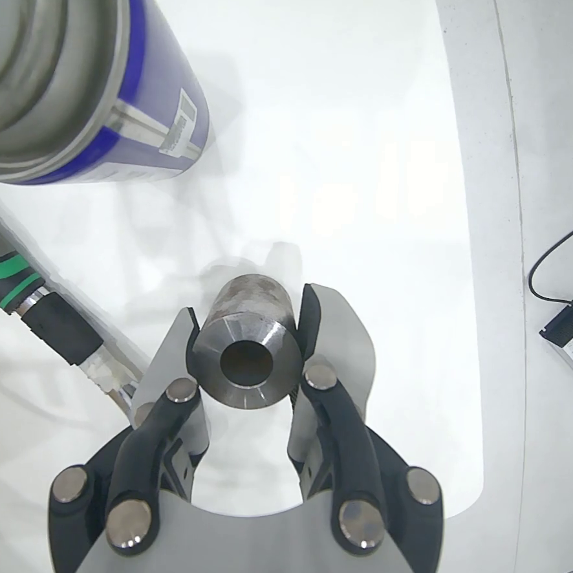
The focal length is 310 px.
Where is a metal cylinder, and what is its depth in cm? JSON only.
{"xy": [245, 352], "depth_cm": 10.0}
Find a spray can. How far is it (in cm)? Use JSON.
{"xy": [52, 69], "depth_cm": 3.6}
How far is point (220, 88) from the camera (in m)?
0.118
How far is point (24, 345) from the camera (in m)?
0.163
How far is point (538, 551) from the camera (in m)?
1.210
